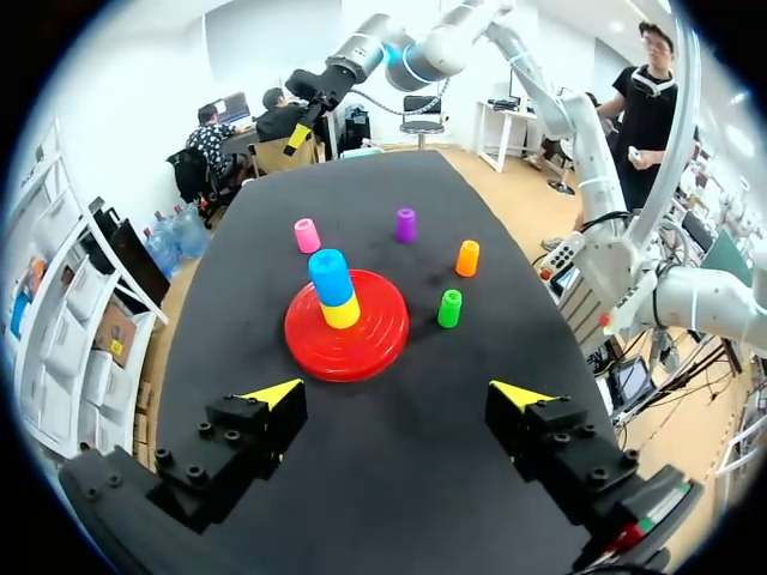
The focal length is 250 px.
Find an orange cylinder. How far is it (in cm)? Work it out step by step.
Location: (467, 262)
Opposite edges: (464, 275), (471, 241)
Apparent size = √((471 − 464)² + (275 − 241)²) = 35 px
Real size ≈ 5.6 cm
Distance from the camera = focal length × real size ÷ apparent size = 250 × 5.6 ÷ 35 = 40.0 cm
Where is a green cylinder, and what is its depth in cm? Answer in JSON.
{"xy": [448, 316], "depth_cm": 32.3}
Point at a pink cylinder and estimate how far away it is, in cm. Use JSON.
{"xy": [307, 236], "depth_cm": 42.6}
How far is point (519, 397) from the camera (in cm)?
8.7
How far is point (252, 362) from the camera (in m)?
0.307
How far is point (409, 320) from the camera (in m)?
0.351
